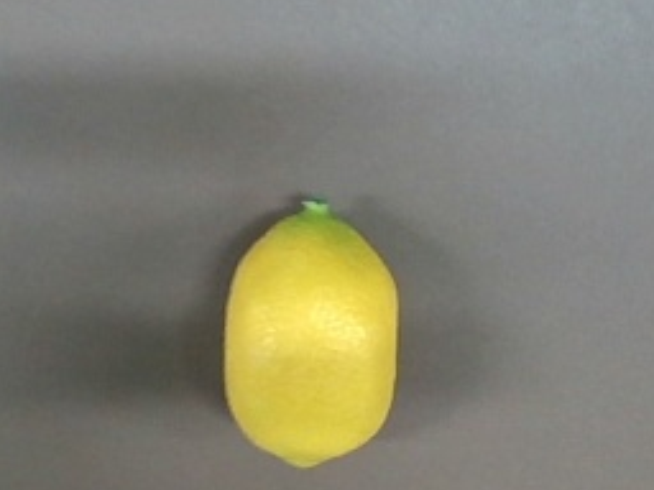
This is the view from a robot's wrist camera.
Tell me how far into the scene the lemon sits, measured from the camera. Use centimetres.

Roughly 32.0 cm from the viewpoint.

What is the true length of the lemon, not its size in pixels in centimetres?

Around 9.4 cm, longest side.

Give me the width of the lemon, please. Use centimetres.

Probably around 6.0 cm.

